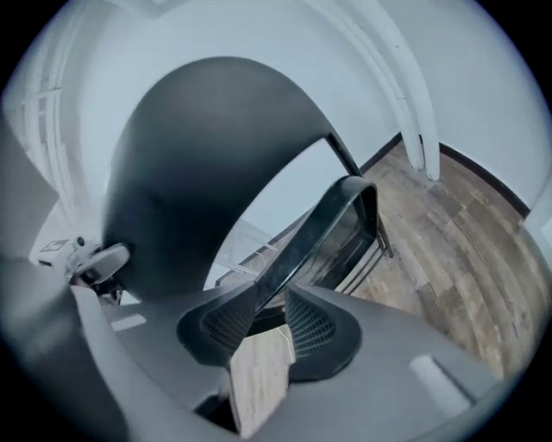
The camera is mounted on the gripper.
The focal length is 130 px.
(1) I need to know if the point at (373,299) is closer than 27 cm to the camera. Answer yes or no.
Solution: no
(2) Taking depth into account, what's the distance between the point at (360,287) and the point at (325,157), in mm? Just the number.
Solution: 926
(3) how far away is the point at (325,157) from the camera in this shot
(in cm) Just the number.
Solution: 90.4
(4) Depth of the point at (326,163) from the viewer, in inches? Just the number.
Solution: 36.9
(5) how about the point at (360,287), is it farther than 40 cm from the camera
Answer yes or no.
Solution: yes
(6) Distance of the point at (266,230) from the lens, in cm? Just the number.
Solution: 140.1
